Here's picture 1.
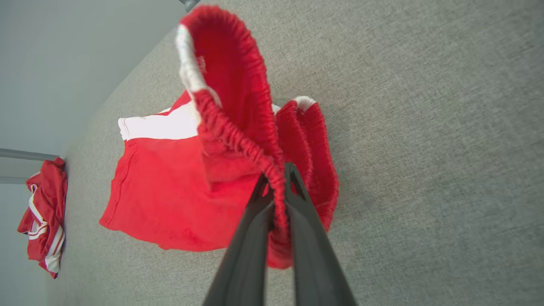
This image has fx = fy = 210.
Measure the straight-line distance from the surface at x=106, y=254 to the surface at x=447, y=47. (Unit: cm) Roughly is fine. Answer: Around 43cm
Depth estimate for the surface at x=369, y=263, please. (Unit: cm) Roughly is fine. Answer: Around 13cm
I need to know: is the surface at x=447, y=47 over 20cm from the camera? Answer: Nope
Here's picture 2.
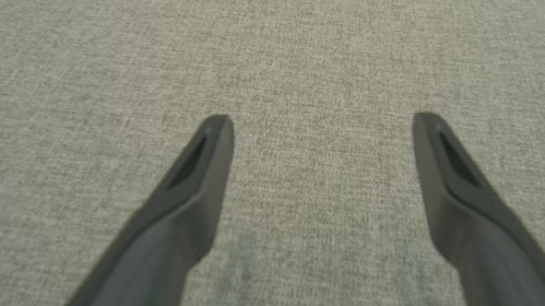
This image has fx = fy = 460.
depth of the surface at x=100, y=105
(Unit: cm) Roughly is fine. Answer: Around 16cm
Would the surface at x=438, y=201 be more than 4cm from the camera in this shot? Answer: Yep
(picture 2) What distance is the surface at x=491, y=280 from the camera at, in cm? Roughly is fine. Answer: Around 7cm
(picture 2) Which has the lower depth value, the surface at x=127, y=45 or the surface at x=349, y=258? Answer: The surface at x=349, y=258
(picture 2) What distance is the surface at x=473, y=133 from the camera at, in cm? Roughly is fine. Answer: Around 15cm
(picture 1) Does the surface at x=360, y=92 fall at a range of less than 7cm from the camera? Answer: Nope
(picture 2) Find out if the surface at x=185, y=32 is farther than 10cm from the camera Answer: Yep
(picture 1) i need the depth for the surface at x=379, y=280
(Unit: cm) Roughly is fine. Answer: Around 13cm
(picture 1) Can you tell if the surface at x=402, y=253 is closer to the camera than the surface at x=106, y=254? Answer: Yep
